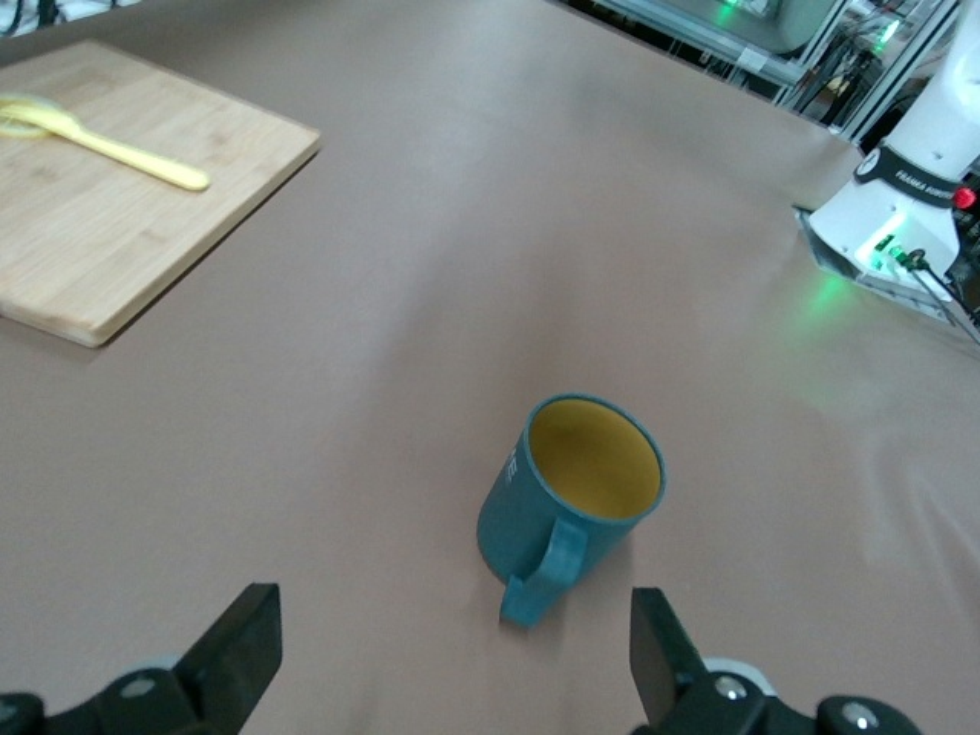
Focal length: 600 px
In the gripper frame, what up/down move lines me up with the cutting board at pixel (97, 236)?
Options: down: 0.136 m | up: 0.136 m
up: 0.136 m
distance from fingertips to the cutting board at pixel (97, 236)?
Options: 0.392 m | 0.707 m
0.392 m
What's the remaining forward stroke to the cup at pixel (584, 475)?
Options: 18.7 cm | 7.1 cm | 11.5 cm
18.7 cm
